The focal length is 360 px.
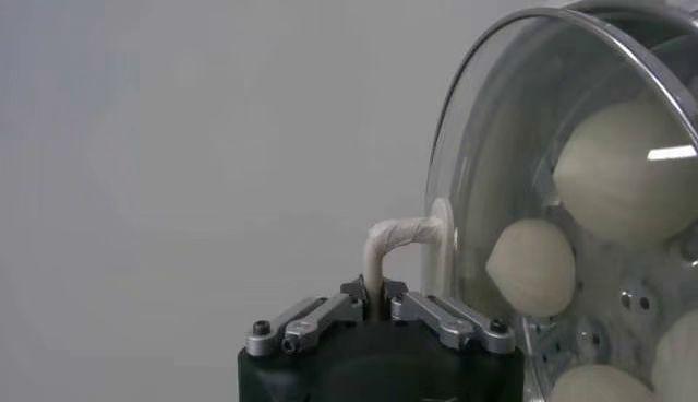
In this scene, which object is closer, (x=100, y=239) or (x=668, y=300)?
(x=668, y=300)

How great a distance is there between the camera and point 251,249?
49.5cm

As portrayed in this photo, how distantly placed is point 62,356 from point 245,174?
0.366 metres

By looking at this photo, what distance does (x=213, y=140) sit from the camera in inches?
18.92

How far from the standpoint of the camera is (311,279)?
19.77 inches

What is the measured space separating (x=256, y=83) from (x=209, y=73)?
0.063 metres

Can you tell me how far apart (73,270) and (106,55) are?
295 mm

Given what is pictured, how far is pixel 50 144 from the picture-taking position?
0.478m

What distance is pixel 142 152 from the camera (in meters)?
0.479

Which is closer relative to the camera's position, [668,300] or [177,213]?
[668,300]

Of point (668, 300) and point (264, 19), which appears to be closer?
point (668, 300)

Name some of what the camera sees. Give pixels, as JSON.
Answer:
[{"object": "round transparent glass cover", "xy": [480, 153]}]

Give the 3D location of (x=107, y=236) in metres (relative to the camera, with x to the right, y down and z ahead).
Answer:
(-0.334, 0.046, 0.488)

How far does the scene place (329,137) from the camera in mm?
487

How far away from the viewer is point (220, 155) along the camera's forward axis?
0.482 meters

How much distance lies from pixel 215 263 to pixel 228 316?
7.7 centimetres

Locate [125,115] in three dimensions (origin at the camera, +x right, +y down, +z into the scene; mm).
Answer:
(-300, -116, 475)

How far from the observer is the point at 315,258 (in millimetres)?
499
